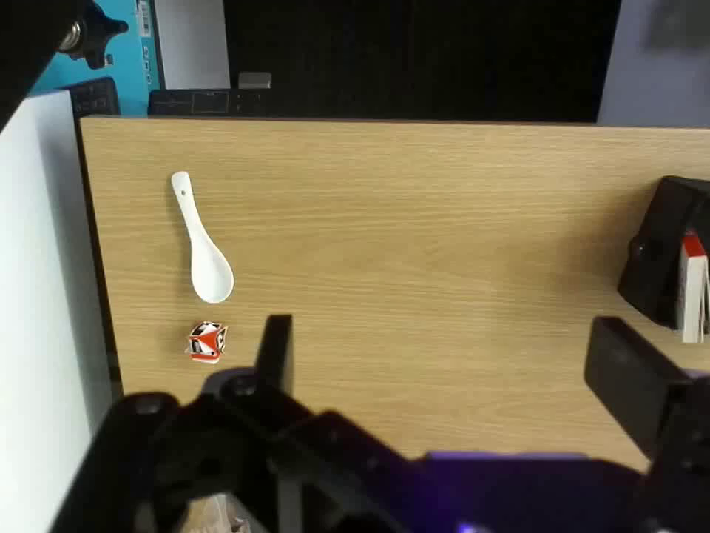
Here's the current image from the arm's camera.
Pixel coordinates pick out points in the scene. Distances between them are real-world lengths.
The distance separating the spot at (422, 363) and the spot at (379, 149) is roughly 10.1 inches.
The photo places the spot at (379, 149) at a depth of 21.5 inches.
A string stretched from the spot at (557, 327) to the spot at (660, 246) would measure 5.6 inches.
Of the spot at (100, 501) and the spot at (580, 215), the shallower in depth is the spot at (100, 501).
